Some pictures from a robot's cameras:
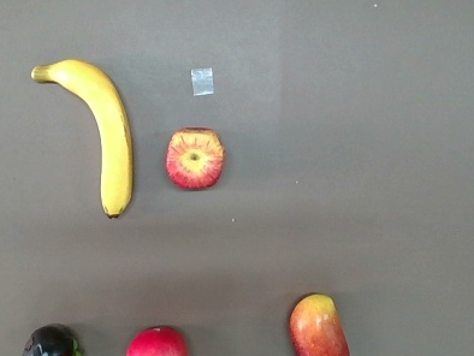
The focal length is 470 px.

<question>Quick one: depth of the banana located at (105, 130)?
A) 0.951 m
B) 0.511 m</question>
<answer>B</answer>
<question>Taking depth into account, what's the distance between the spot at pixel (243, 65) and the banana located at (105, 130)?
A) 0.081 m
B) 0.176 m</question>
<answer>B</answer>
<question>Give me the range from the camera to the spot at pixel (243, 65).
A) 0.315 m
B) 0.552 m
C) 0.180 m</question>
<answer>B</answer>
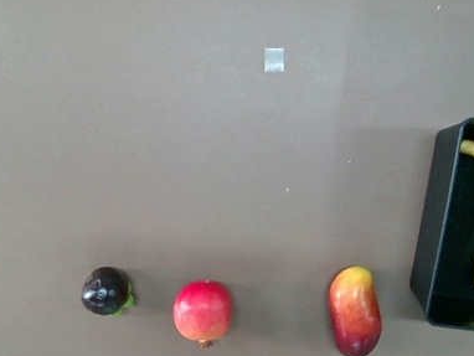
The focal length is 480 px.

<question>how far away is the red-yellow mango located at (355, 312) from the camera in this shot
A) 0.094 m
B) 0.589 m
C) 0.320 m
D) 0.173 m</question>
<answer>B</answer>
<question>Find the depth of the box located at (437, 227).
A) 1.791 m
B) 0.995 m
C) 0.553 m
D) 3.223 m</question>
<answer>C</answer>
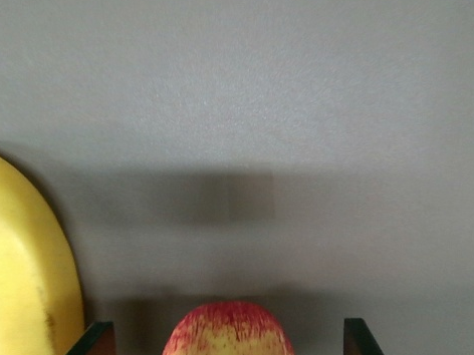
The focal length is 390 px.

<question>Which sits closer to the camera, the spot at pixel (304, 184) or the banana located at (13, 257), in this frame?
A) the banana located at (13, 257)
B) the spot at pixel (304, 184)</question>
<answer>A</answer>
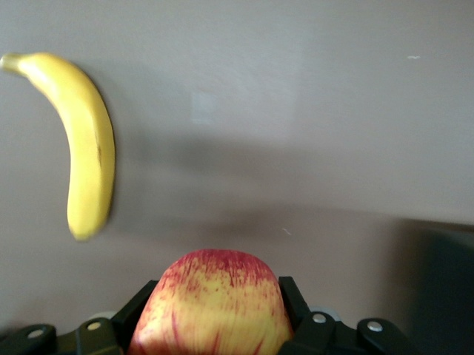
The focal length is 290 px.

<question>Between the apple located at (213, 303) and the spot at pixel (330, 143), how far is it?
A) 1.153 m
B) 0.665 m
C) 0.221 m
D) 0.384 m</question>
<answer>C</answer>
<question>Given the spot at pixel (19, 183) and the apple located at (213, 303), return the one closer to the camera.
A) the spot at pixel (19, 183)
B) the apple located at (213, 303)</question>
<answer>B</answer>
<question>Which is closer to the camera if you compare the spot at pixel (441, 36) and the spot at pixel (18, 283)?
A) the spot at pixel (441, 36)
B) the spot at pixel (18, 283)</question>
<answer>A</answer>
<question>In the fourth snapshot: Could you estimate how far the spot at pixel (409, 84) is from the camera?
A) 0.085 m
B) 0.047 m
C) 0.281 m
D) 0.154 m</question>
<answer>C</answer>
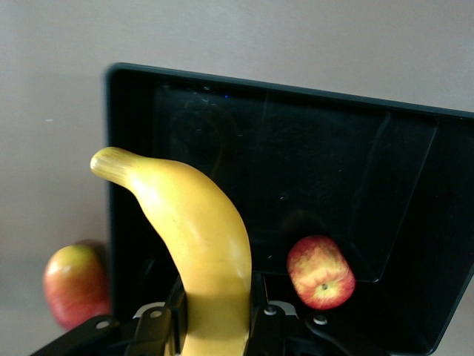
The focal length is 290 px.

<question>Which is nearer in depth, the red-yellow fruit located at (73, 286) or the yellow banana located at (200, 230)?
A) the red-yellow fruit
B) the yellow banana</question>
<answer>B</answer>
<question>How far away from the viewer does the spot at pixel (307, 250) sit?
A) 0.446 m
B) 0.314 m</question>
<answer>B</answer>
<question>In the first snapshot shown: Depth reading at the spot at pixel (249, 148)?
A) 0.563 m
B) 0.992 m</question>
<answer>A</answer>
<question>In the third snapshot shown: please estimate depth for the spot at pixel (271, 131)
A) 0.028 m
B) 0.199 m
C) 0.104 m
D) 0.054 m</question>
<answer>B</answer>
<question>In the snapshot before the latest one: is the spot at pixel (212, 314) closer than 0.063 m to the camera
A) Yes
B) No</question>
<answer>B</answer>
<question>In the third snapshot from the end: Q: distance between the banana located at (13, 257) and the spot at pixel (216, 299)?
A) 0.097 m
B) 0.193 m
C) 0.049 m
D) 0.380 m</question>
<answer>A</answer>
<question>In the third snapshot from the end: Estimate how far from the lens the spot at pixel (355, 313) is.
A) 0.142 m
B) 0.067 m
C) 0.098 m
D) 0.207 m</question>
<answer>D</answer>
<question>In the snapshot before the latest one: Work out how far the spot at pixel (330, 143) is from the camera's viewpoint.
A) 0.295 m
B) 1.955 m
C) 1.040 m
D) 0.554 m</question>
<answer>A</answer>
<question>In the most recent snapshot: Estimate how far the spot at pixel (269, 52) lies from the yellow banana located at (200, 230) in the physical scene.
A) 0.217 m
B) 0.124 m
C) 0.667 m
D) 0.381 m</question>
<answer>A</answer>
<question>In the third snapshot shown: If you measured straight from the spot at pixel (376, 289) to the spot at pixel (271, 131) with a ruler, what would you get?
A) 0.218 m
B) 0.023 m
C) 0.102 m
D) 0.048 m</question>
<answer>C</answer>
